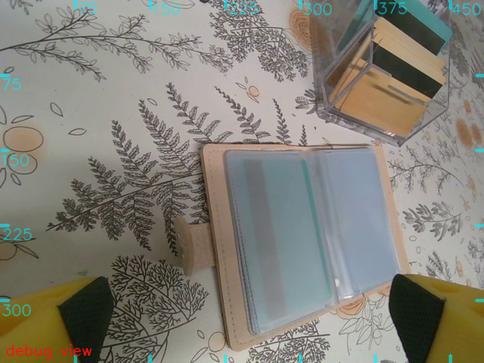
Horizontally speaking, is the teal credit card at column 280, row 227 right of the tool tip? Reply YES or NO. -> YES
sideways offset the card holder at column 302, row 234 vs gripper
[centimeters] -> From here, 3.2 cm to the right.
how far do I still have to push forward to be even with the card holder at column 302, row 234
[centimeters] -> About 7.2 cm.
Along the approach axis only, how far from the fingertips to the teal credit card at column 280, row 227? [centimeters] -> About 6.8 cm along the axis.
